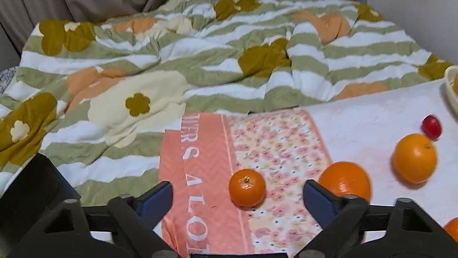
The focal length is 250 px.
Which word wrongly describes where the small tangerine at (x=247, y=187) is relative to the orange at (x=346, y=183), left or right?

right

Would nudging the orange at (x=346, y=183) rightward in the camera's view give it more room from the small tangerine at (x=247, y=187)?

yes

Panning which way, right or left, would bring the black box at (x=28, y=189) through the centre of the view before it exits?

left

